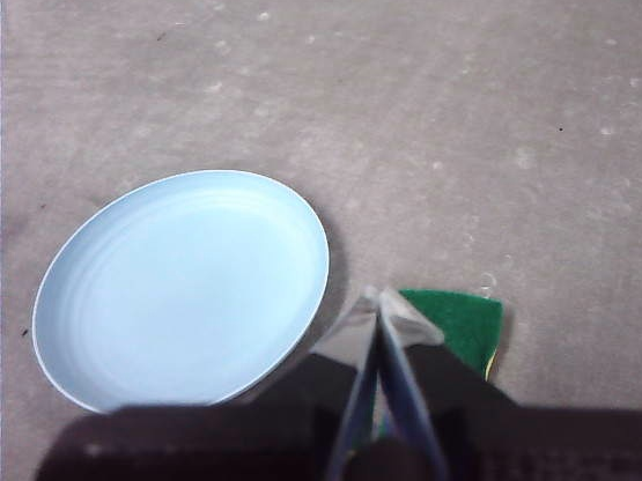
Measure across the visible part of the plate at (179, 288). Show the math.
Physical size: about 19.3 cm
Opposite edges: (34, 300), (327, 277)
Size in pixels = sqrt((327 - 34)^2 + (300 - 277)^2) = 294 px
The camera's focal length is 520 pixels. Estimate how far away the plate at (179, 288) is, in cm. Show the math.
Depth = focal length * physical size / size in pixels = 520 * 19.3 / 294 = 34.1 cm
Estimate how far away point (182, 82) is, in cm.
53.6
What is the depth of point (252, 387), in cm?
32.9
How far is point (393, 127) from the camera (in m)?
0.482
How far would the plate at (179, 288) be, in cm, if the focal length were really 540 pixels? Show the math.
Depth = focal length * physical size / size in pixels = 540 * 19.3 / 294 = 35.4 cm
